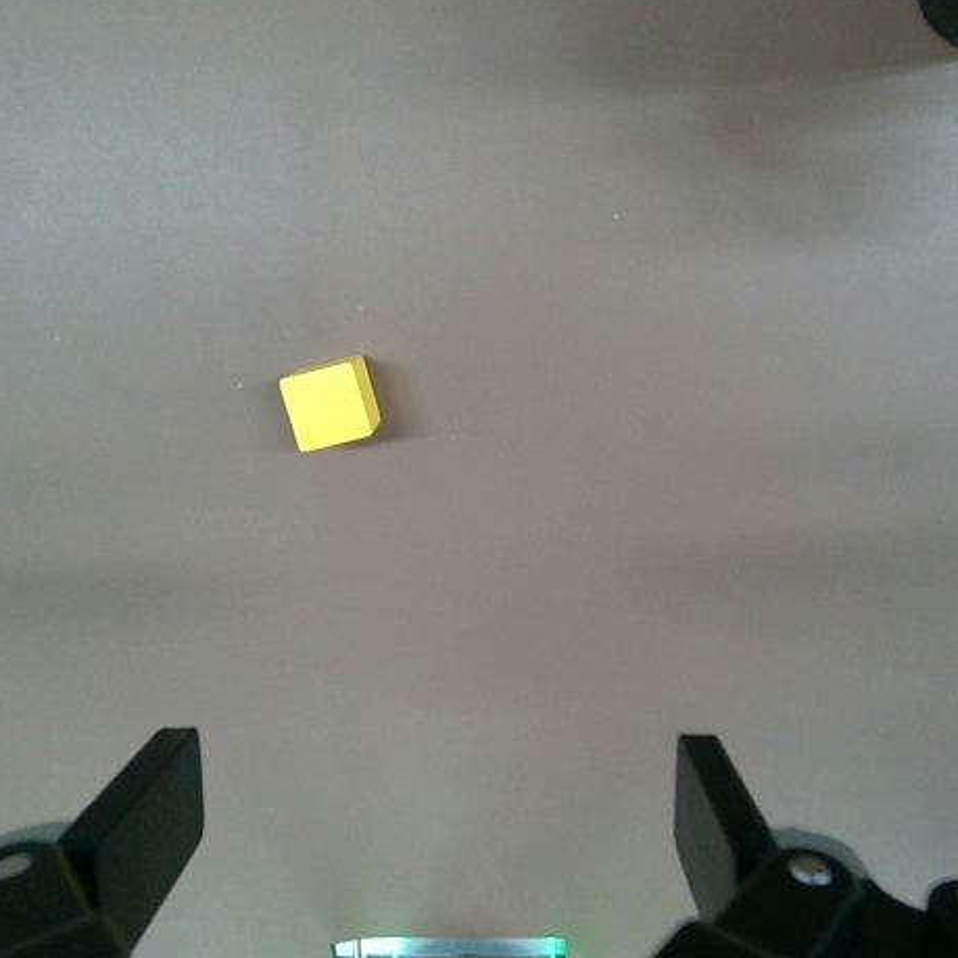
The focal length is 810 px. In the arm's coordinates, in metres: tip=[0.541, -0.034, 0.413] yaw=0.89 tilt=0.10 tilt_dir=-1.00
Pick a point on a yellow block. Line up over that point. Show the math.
Yellow block: pixel (330, 399)
Spot straight below the gripper: (496, 423)
Offset right in the image ≈ -0.104 m
Offset up in the image ≈ 0.025 m
Image right, in the arm's axes = (cos(yaw), sin(yaw)) = (cos(0.89), sin(0.89)) = (0.629, 0.777)
Image up, in the arm's axes = (-sin(yaw), cos(yaw)) = (-0.777, 0.629)
Move = offset right · image right + offset up · image up = -0.104 · (0.629, 0.777) + 0.025 · (-0.777, 0.629) = (-0.085, -0.065) m
Goal = tip + move = (0.541, -0.034) + (-0.085, -0.065) = (0.456, -0.099) m
Distance to move = √((-0.085)² + (-0.065)²) = 0.107 m
Lined up to begin with (within 0.02 m)? 0.107 ≥ 0.02, so no
